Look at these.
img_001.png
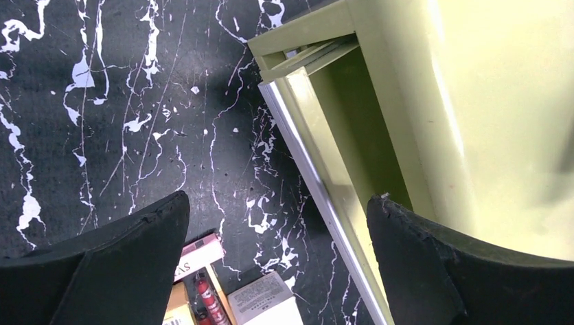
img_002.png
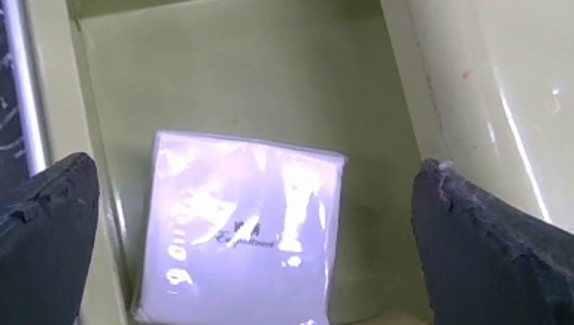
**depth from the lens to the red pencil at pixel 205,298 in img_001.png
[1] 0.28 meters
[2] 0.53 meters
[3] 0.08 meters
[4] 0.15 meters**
1

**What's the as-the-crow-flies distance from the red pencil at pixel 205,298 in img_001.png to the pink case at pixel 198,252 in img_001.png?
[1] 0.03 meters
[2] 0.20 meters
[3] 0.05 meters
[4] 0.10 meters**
3

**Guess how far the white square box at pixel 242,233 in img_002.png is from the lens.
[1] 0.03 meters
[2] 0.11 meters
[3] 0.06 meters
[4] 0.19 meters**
4

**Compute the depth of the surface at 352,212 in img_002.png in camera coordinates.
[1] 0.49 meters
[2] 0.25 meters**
2

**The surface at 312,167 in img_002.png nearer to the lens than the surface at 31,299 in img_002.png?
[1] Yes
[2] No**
2

